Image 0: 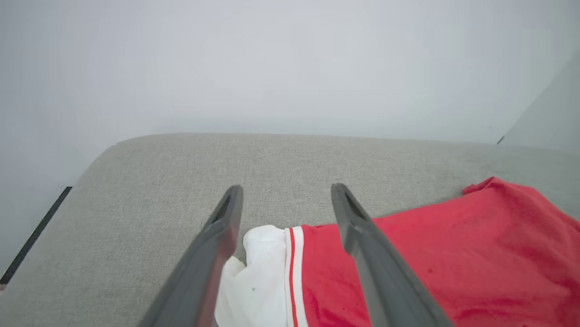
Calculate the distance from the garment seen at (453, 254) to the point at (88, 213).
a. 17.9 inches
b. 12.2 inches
a.
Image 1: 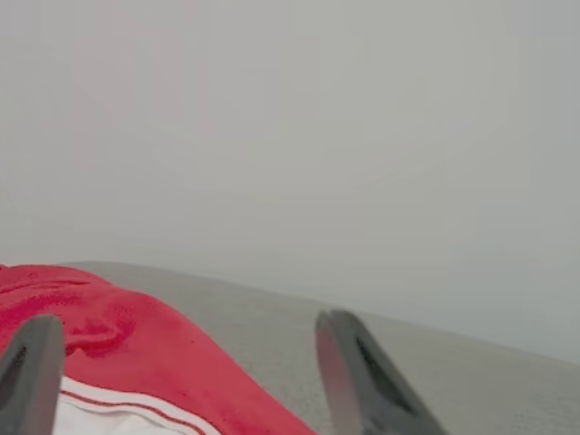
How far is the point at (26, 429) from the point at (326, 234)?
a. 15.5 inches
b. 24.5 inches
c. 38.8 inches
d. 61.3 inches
b.
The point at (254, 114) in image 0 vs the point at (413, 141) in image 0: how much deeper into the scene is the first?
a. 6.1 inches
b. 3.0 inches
b.
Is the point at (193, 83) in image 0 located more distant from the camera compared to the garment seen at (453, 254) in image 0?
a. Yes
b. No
a.
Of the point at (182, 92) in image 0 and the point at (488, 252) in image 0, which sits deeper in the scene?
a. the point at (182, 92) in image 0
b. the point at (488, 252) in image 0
a.
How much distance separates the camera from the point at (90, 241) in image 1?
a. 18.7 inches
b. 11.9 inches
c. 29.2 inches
c.
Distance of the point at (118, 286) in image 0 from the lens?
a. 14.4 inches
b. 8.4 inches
b.
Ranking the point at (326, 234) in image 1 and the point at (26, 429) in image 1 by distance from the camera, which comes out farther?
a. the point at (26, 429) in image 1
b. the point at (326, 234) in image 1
b.
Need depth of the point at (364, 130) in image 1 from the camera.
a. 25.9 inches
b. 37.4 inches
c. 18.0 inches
a.
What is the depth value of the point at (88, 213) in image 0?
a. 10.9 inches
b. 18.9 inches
a.
